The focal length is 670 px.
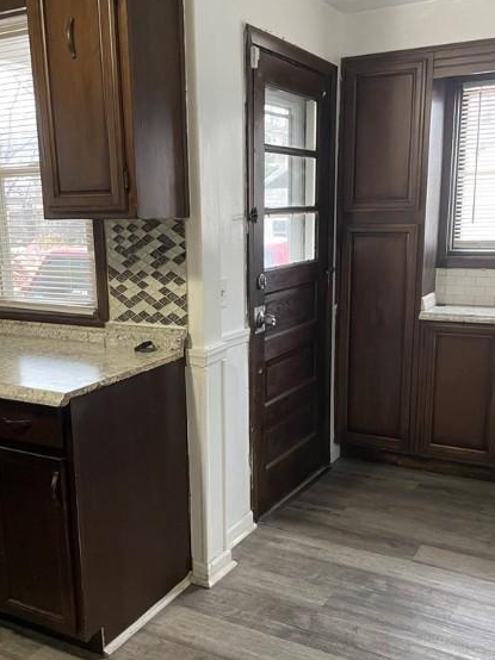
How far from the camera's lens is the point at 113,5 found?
2.17 metres

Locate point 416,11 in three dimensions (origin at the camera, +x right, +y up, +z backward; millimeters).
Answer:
(867, 1632, -3615)

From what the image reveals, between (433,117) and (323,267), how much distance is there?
38.2 inches

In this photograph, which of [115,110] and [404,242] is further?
[404,242]

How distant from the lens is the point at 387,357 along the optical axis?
154 inches

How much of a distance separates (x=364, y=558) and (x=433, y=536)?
42cm

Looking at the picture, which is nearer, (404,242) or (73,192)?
(73,192)

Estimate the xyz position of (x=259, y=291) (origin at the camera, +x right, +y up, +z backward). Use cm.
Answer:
(5, 17, -306)

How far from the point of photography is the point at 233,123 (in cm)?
278

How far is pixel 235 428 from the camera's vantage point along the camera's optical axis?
2.94 meters

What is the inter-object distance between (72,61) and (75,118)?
18 centimetres

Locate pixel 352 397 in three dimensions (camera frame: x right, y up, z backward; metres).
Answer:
(0.63, -0.40, -4.02)

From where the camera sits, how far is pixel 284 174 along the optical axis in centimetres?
332

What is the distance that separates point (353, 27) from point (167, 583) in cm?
299

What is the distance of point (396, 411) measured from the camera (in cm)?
392

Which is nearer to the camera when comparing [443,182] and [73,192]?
[73,192]

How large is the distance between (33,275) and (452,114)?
2.50 meters

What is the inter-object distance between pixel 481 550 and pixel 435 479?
0.83m

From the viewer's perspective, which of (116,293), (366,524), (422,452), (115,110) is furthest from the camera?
(422,452)

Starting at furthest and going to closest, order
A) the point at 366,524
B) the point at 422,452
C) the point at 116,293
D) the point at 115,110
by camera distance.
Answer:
the point at 422,452 → the point at 366,524 → the point at 116,293 → the point at 115,110

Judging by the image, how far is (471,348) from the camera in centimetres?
369

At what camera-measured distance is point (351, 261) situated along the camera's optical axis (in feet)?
12.8

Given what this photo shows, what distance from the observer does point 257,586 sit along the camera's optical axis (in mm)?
2714
